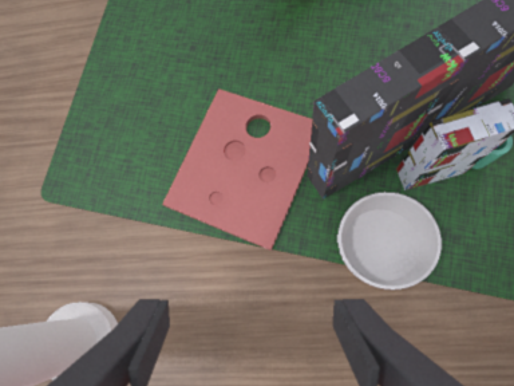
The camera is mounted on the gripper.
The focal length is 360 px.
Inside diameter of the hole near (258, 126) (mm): 32
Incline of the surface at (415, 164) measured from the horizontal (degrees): 90
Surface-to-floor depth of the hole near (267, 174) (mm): 6
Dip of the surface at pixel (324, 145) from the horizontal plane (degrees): 90
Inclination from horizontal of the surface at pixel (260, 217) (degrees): 0
